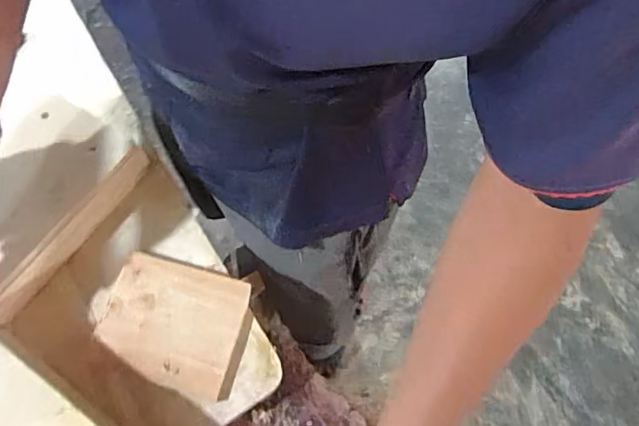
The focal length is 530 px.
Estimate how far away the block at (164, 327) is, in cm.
51.5
